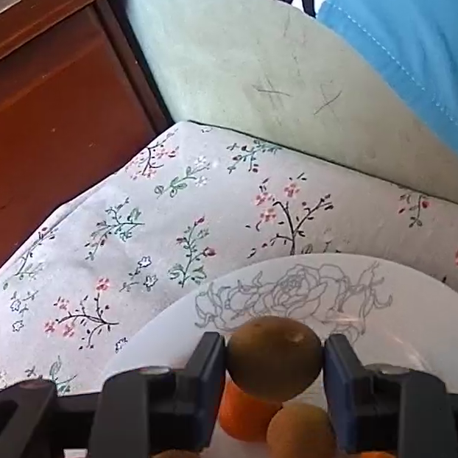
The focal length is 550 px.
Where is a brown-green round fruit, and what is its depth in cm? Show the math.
Pixel: (272, 355)
Opposite edges: (268, 400), (280, 317)
Span in pixels = √((280 − 268)² + (400 − 317)²) = 84 px
True span ≈ 2.2 cm
Distance = focal length × true span / span in pixels = 550 × 2.2 / 84 = 14.4 cm
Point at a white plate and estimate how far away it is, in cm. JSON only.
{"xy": [395, 315], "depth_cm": 23.2}
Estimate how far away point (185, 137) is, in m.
0.42
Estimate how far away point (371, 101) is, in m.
0.28
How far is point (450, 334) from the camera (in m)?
0.21
